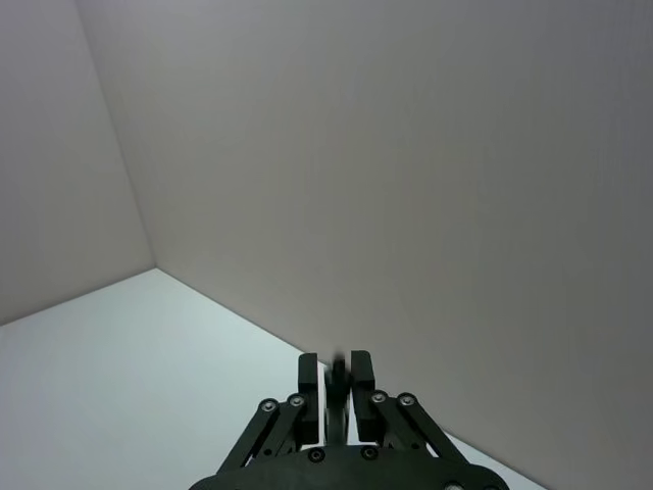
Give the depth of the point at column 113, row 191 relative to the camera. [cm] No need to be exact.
Approximately 79 centimetres.
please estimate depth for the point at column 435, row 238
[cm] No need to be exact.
Approximately 35 centimetres.
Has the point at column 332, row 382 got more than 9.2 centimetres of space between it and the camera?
Yes.
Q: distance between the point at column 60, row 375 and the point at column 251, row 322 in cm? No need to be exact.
Approximately 29 centimetres.
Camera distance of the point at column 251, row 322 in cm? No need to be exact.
Approximately 67 centimetres.
